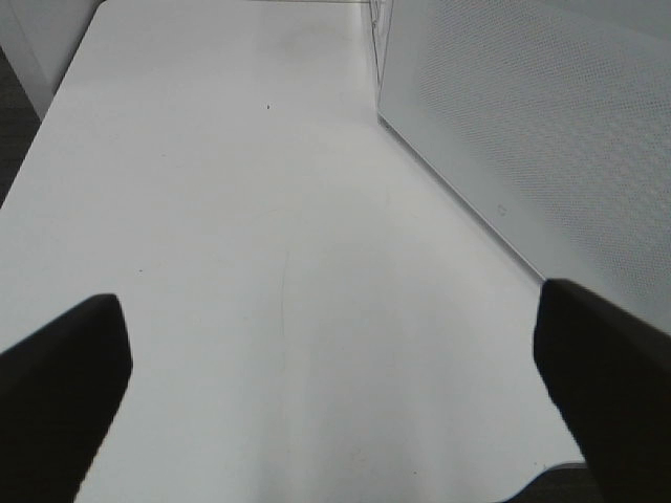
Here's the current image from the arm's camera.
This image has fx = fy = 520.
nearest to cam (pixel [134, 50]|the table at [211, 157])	The table at [211, 157]
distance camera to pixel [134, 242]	0.438 m
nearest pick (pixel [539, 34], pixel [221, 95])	Pixel [539, 34]
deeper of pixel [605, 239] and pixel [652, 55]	Pixel [605, 239]
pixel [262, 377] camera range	0.370 m
